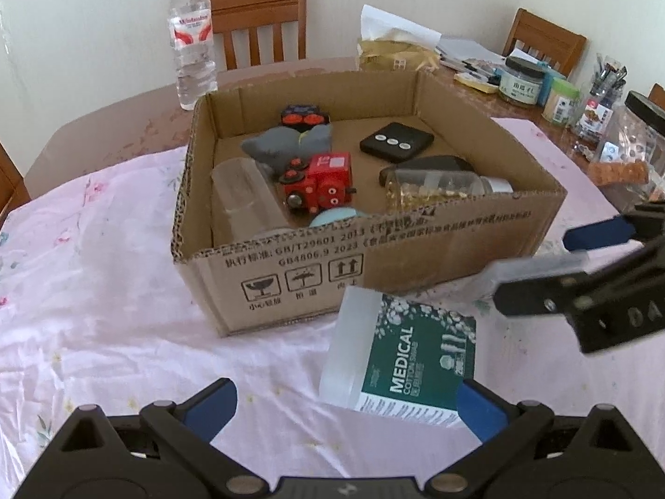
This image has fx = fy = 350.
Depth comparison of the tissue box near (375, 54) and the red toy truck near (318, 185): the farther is the tissue box.
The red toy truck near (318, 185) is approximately 4.7 cm in width.
